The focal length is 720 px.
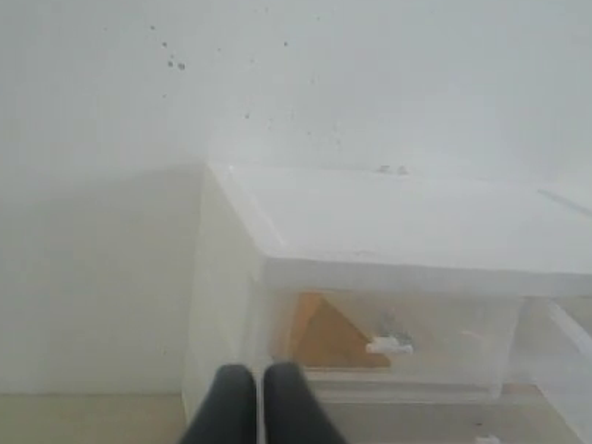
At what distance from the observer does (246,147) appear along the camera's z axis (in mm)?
643

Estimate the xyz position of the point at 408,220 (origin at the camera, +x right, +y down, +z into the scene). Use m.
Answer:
(0.082, -0.001, 0.537)

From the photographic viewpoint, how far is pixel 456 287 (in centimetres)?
44.6

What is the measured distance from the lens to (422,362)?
476 millimetres

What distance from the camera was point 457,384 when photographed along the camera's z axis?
488 millimetres

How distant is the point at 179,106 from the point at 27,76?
126 millimetres

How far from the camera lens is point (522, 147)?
0.704 m

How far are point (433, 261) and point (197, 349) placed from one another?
25.5cm

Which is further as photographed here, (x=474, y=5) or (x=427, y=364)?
(x=474, y=5)

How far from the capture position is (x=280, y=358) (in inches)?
17.76

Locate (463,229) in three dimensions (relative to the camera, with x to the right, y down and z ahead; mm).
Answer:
(122, 5, 534)

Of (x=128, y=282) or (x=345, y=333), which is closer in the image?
(x=345, y=333)

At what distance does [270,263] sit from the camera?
41.6 centimetres

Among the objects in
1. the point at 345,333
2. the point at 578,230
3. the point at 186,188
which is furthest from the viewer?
the point at 186,188

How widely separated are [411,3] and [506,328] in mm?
304

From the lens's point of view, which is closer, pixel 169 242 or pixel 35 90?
pixel 35 90

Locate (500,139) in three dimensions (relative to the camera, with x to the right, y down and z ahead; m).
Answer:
(0.193, -0.078, 0.697)

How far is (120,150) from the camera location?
2.026 ft

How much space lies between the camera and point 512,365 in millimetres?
492

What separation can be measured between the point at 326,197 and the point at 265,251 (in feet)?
0.519

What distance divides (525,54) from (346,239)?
1.034 feet

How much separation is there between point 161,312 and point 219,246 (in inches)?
6.21

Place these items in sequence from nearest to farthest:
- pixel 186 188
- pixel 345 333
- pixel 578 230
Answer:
pixel 345 333 < pixel 578 230 < pixel 186 188
